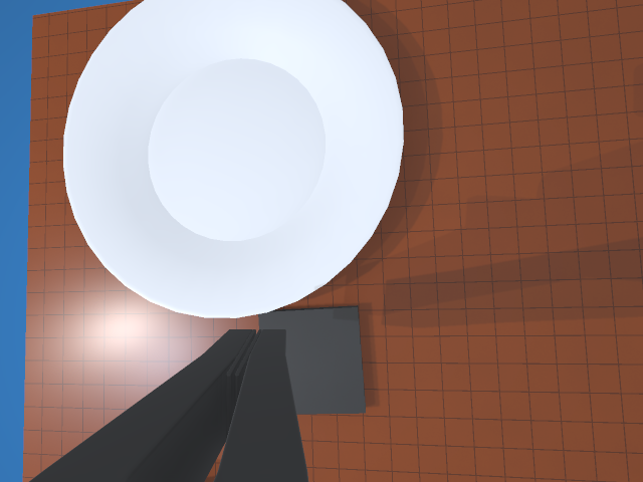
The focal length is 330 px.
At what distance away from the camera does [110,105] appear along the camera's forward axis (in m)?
0.201

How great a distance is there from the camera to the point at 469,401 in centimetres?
17.7

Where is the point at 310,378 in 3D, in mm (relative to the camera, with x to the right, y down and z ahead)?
(-6, 75, 182)

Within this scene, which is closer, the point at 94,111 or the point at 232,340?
the point at 232,340

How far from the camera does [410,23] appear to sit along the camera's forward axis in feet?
0.634

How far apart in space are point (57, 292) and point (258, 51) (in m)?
0.198

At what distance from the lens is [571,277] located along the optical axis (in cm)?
17.4

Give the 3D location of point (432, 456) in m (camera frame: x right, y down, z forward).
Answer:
(0.060, 0.116, 0.178)

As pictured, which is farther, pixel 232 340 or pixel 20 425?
pixel 20 425

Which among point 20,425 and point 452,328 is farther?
point 20,425

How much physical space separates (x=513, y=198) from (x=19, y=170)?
1.475 metres

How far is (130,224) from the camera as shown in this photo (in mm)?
197

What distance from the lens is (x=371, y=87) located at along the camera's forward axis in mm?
177

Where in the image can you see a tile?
(323, 357)

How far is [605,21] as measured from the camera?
0.588 ft

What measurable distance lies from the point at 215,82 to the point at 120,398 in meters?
0.202

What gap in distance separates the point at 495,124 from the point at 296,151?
112 millimetres

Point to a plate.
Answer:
[232, 150]

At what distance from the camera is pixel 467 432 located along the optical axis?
0.177 meters
